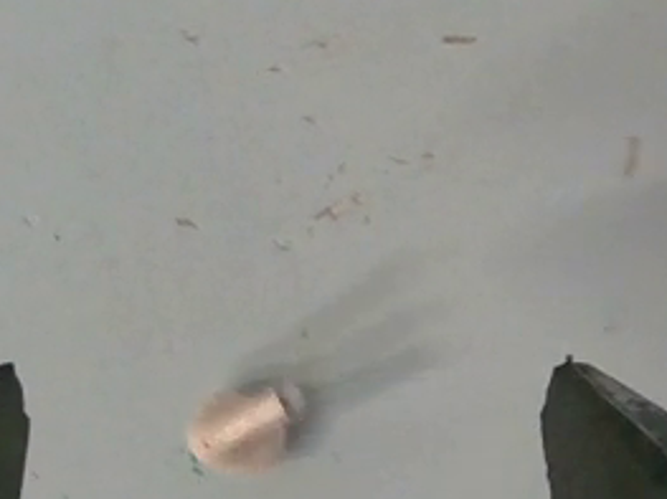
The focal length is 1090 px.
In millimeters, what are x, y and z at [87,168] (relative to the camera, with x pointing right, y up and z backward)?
(-50, 16, -217)

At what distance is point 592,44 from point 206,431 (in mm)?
104

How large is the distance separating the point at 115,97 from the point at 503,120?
0.076 metres

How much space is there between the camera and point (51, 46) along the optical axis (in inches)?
8.51

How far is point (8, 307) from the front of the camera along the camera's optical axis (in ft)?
0.735

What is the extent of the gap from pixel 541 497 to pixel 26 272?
0.111 m

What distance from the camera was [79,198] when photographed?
0.218 meters

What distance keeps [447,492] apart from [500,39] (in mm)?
85

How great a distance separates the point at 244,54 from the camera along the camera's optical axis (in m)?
0.208

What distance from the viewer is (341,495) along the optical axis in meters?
0.213

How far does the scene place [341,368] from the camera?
0.690ft

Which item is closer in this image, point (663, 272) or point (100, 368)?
point (663, 272)

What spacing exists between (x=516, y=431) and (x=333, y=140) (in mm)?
64

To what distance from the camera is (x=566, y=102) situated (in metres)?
0.197

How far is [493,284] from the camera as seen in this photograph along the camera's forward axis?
0.665 ft

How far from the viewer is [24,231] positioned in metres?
0.221

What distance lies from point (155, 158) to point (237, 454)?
6.1 centimetres

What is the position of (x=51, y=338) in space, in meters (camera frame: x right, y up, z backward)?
(-0.058, -0.018, -0.223)

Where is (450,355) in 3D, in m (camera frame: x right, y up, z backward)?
(0.021, -0.020, -0.206)
